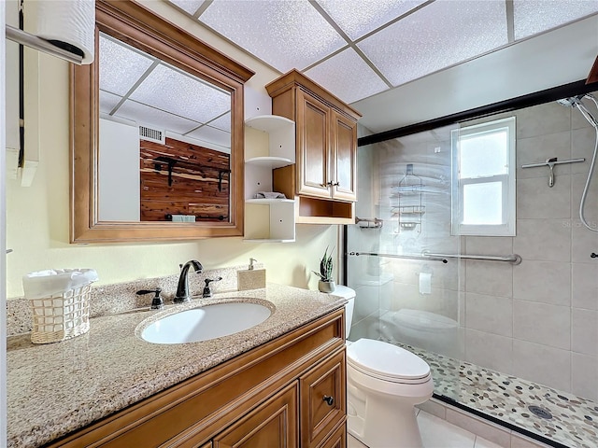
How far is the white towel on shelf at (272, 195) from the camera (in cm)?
132.9
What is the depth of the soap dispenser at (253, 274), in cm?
129.6
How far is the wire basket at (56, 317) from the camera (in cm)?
68.2
